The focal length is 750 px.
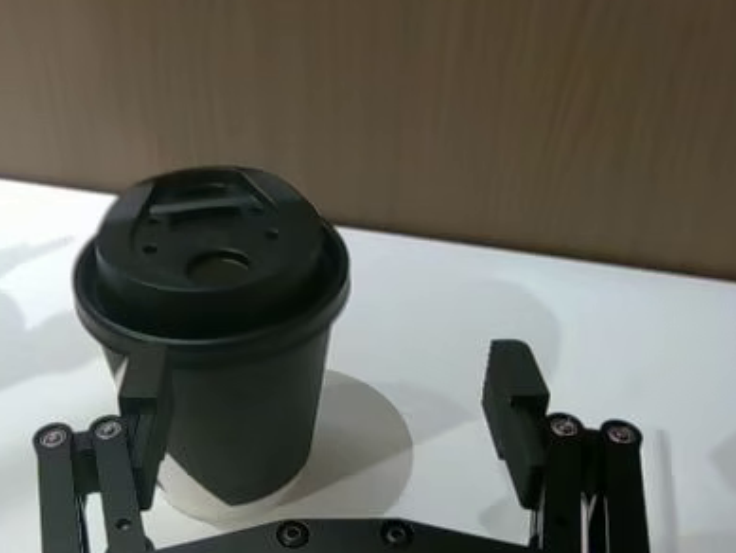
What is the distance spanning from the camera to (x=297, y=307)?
219 millimetres

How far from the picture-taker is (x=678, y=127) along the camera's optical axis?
37.4cm

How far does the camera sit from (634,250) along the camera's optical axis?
1.355 ft

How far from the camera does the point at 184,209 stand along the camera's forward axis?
243 mm

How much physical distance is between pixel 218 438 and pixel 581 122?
249 millimetres

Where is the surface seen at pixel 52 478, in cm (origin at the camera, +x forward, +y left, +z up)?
(13.9, 6.2, -3.9)

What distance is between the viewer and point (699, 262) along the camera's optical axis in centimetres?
40.9

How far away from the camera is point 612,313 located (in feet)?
1.263

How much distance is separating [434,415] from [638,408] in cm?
8.7

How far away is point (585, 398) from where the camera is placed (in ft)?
1.096

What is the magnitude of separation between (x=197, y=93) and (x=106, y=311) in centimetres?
22.9

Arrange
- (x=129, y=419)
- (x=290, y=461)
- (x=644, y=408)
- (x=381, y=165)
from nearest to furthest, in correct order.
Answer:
(x=129, y=419) < (x=290, y=461) < (x=644, y=408) < (x=381, y=165)

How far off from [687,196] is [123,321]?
0.296 m

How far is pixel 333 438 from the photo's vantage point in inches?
12.12

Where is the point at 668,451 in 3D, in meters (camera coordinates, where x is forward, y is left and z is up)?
(0.312, -0.119, -0.070)

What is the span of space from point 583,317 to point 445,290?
0.225 ft

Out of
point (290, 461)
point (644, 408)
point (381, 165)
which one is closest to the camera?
point (290, 461)

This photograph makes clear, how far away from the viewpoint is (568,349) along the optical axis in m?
0.361

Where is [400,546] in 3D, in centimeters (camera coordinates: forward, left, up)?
(11.9, -0.5, -4.2)

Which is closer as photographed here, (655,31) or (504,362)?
(504,362)

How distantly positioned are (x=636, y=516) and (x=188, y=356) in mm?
119

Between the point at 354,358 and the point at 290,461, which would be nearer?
the point at 290,461
